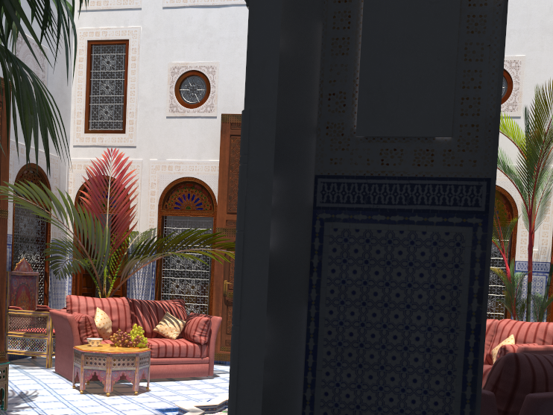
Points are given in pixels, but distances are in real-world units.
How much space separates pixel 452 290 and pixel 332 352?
1.21 feet

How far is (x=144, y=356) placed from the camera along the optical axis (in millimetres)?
4821

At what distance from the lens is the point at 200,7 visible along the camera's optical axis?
7085 mm

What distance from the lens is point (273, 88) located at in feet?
5.31

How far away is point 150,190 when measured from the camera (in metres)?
6.98

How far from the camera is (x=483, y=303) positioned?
1695mm

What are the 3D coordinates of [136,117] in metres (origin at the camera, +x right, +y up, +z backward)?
(-1.47, 0.92, -7.11)

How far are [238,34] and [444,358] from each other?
18.7 ft

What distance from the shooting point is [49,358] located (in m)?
5.80

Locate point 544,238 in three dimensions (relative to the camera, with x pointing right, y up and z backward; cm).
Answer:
(248, -29, -604)

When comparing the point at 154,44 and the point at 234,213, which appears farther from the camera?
the point at 154,44

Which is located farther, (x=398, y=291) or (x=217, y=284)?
(x=217, y=284)

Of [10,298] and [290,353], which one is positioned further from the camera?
[10,298]

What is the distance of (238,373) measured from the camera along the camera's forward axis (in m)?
1.55

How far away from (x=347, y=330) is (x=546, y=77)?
5221 millimetres

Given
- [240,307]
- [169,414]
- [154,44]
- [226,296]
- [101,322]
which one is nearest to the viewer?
[240,307]

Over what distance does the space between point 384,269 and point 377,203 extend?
0.18m

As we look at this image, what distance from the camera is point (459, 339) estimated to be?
1.72m

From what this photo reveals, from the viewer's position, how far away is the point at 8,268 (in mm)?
6137

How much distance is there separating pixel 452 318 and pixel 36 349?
16.4ft

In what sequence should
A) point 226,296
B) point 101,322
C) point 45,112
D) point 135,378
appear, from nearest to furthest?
point 45,112 → point 135,378 → point 101,322 → point 226,296

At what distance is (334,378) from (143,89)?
582 centimetres

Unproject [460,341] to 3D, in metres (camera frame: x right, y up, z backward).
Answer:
(0.50, -0.36, -1.72)
